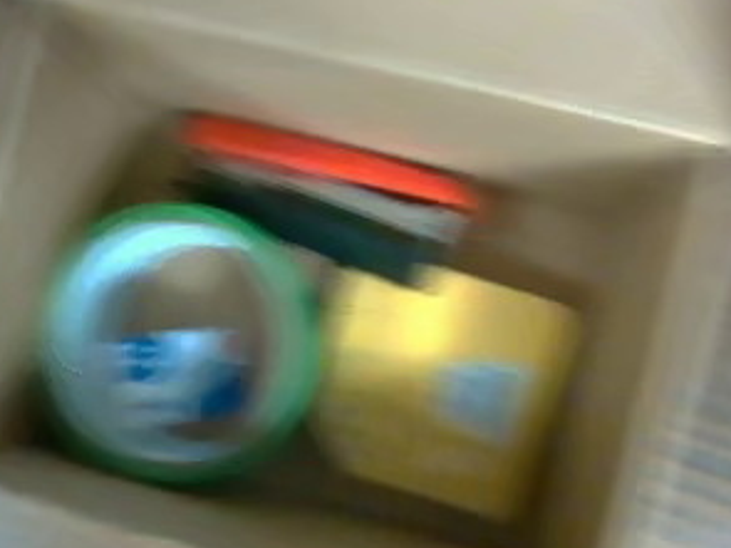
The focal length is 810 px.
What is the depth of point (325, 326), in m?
0.293
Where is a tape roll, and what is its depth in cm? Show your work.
Pixel: (152, 231)
Endpoints: (42, 331), (319, 357)
Apparent size = √((319 - 42)² + (357 - 331)²) = 278 px
Actual size ≈ 9.1 cm
Depth = focal length · actual size / apparent size = 810 · 9.1 / 278 = 26.5 cm
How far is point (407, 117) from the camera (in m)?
0.241
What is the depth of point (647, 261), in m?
0.242
